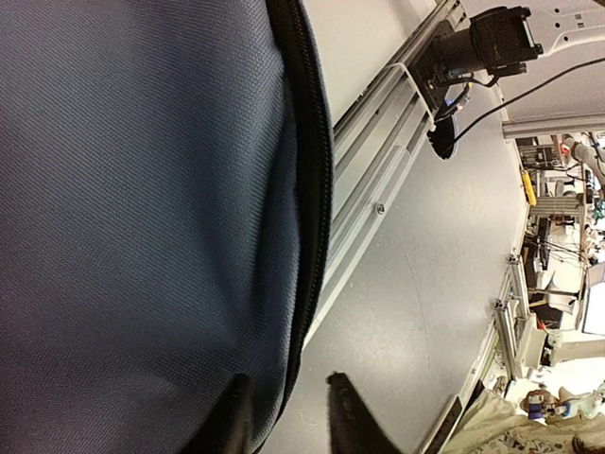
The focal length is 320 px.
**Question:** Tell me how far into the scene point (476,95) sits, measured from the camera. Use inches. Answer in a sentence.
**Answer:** In camera coordinates, point (476,95) has a depth of 19.5 inches.

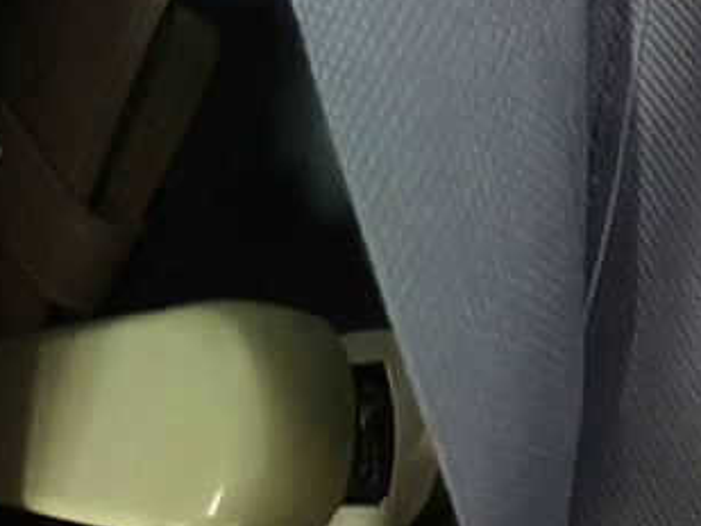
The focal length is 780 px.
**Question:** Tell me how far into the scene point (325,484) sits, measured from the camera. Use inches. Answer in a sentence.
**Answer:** In camera coordinates, point (325,484) has a depth of 3.1 inches.

